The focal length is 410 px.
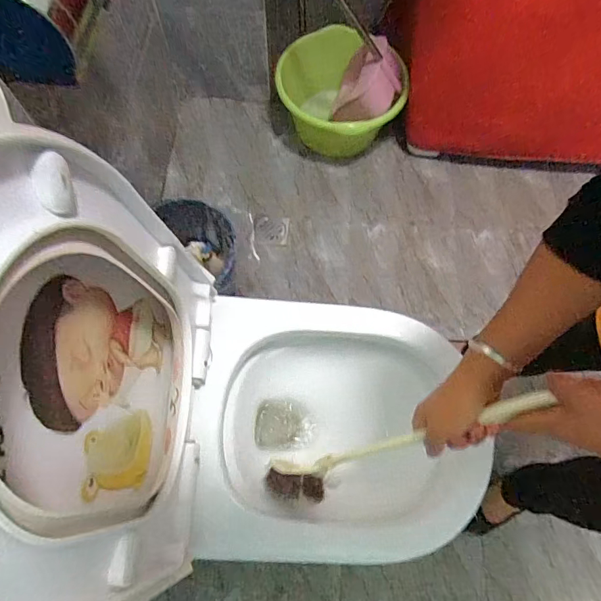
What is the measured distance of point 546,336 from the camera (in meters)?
0.375

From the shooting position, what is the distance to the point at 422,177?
122.4cm

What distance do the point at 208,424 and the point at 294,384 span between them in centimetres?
20.4

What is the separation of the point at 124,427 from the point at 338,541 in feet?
1.032

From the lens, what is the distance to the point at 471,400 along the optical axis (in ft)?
1.355

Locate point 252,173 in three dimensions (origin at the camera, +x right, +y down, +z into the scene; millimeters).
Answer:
(-140, -372, 1206)

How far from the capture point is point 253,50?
1084 mm

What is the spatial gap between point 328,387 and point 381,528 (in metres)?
0.257

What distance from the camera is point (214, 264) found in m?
0.965

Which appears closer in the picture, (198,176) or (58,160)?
(58,160)

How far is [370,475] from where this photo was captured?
23.27 inches

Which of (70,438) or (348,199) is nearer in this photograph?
(70,438)

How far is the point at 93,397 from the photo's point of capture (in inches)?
15.14

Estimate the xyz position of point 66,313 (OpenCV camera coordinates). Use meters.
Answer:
(-0.203, 0.011, 0.357)

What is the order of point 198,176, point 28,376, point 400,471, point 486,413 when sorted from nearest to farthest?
1. point 28,376
2. point 486,413
3. point 400,471
4. point 198,176

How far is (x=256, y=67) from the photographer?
3.752 feet

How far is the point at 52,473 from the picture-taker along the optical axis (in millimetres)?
328

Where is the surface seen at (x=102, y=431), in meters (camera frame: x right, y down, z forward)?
(-0.189, 0.126, 0.393)

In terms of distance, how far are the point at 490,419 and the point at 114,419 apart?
0.372 meters

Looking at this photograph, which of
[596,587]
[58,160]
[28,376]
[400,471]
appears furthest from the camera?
[596,587]

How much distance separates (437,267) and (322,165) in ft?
1.505

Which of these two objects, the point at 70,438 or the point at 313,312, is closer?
the point at 70,438

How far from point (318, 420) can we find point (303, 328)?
0.218 meters
